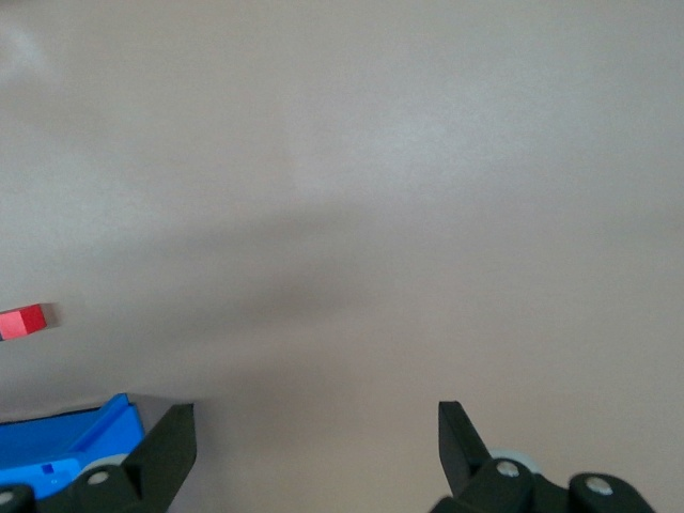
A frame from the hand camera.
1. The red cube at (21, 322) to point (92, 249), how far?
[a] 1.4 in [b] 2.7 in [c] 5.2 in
[c]
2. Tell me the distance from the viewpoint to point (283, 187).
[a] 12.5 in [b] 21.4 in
[b]
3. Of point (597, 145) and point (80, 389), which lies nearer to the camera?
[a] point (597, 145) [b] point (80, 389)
[a]
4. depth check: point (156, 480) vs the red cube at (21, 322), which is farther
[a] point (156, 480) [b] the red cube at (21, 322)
[b]
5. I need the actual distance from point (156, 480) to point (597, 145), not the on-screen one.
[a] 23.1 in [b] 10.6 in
[a]
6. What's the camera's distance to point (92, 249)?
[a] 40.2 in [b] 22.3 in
[b]
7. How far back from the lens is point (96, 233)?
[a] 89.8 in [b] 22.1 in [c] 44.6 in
[b]
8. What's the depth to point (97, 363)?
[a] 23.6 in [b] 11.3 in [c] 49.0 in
[a]
